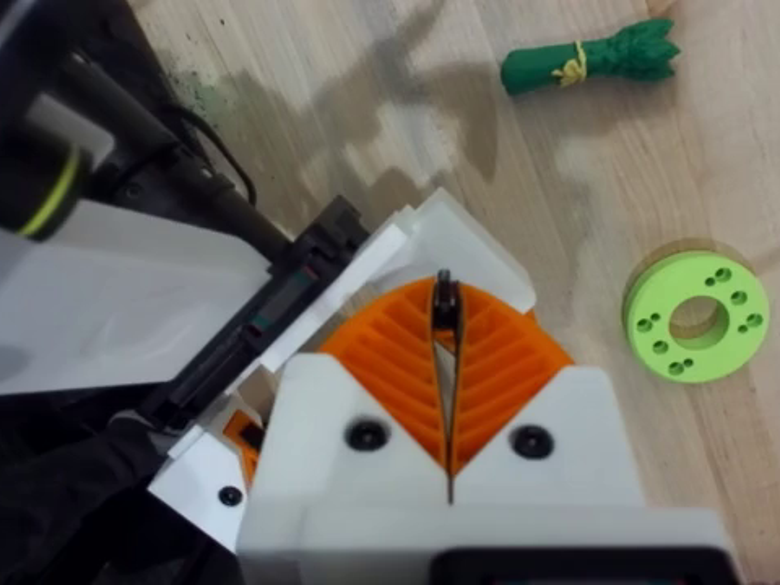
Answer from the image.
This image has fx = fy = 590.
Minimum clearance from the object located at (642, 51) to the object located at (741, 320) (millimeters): 107
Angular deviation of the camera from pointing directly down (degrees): 20
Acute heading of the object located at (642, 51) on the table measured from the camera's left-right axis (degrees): 11
